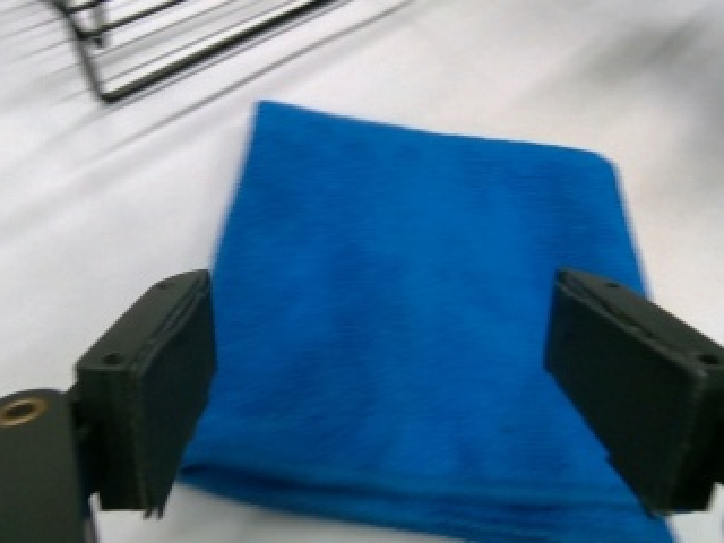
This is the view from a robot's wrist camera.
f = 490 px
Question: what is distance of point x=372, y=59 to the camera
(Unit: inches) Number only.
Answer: 10.2

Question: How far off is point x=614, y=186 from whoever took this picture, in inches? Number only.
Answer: 8.5

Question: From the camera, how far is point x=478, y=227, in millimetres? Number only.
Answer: 197

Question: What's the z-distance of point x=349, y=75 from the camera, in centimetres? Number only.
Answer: 24.9

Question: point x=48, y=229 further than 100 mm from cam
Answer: Yes.

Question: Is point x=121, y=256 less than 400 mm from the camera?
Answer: Yes.

